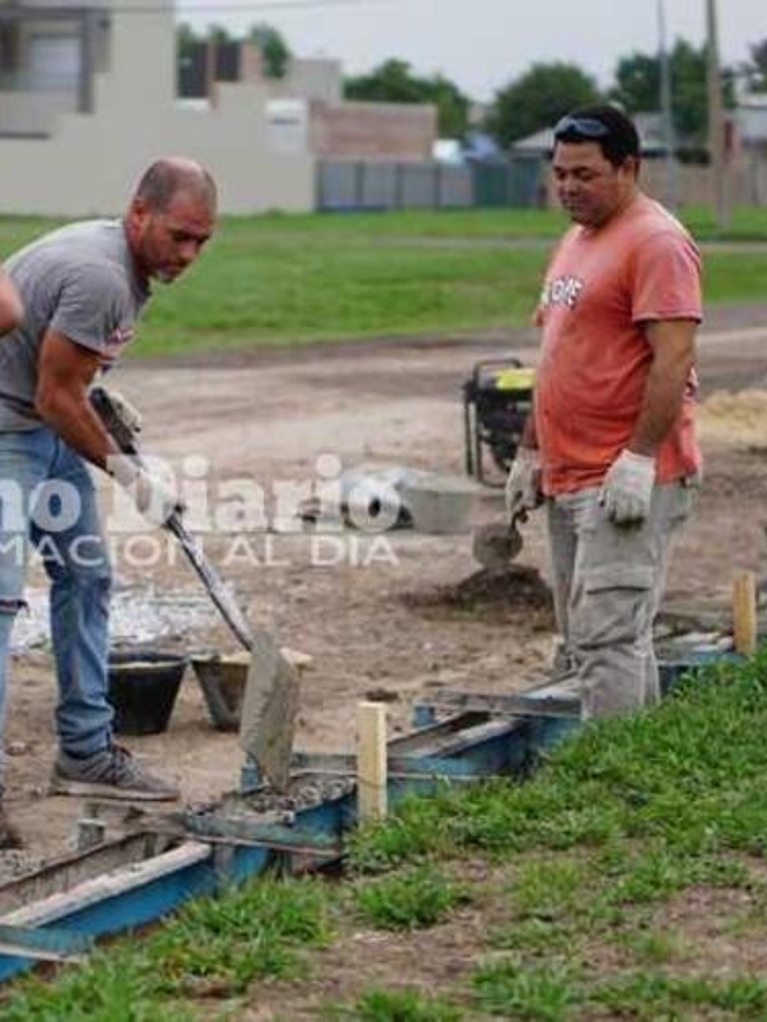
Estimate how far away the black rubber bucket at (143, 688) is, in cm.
951.6
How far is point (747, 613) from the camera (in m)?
9.898
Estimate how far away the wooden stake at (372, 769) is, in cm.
746.9
